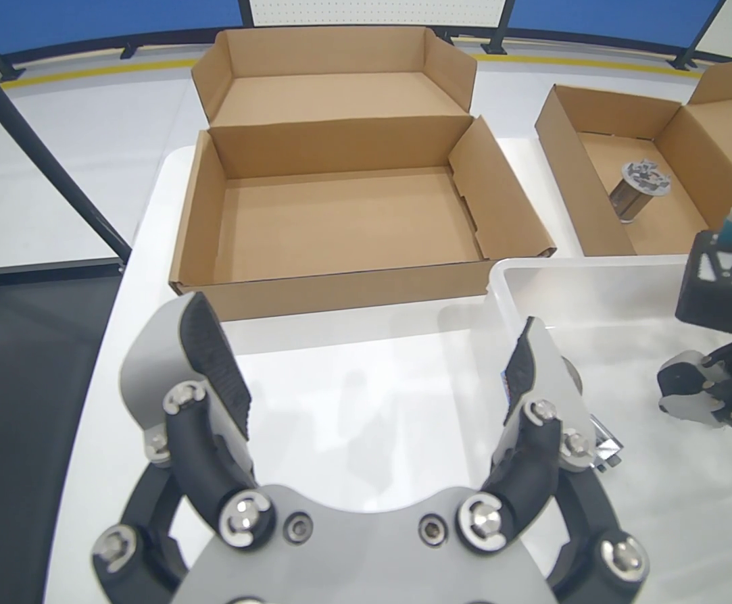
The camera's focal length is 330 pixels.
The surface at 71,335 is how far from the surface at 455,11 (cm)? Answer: Roughly 210.0 centimeters.
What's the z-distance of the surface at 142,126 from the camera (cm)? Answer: Somewhere near 125.9 centimeters.
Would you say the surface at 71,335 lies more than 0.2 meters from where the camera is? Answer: yes
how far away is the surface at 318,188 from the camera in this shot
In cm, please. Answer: The camera is 40.0 centimeters from the surface at 318,188.
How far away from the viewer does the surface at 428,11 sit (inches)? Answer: Looks like 61.4 inches.
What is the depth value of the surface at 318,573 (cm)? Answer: Depth: 5.5 centimeters.
